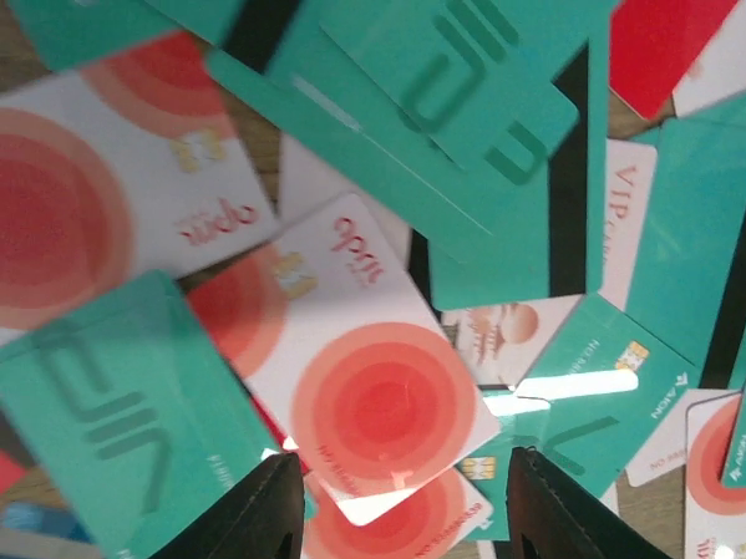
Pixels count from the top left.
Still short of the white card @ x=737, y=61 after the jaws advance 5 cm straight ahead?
Yes

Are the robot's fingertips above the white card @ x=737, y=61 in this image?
No

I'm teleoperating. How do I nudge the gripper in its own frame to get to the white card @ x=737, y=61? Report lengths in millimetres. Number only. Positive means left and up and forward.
[-98, 76, 88]

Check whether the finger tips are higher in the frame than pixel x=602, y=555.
Yes

